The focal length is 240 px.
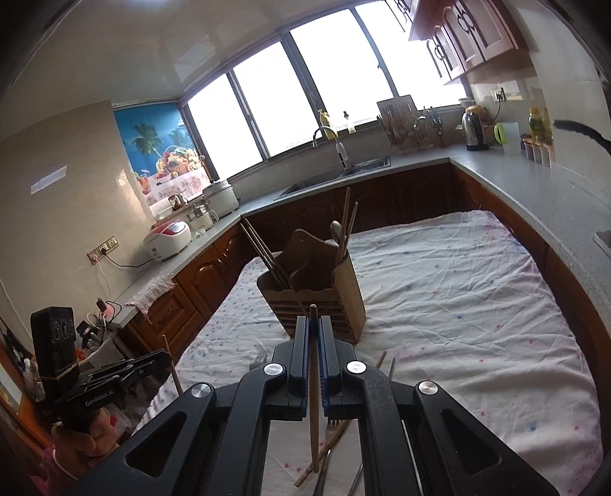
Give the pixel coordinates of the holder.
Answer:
[317, 301]

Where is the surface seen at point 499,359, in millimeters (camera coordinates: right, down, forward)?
(254, 131, 219)

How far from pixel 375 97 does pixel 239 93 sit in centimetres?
126.8

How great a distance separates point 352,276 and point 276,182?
190.8 centimetres

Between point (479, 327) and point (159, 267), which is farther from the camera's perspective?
point (159, 267)

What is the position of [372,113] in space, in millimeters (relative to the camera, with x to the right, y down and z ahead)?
(515, -1218, 1612)

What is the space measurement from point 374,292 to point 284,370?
0.41 meters

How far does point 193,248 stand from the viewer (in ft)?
4.32

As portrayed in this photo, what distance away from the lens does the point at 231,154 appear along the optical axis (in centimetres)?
217.4

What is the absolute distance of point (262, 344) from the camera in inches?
17.68

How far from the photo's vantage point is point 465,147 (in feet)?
3.57

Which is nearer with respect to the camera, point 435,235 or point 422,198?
point 435,235

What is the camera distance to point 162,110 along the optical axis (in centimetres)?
167.0

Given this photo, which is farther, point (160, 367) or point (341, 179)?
point (341, 179)

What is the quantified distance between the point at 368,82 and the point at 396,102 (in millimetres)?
451

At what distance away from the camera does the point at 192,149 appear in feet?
6.81

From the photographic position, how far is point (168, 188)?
1.79m

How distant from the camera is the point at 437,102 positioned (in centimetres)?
136.4
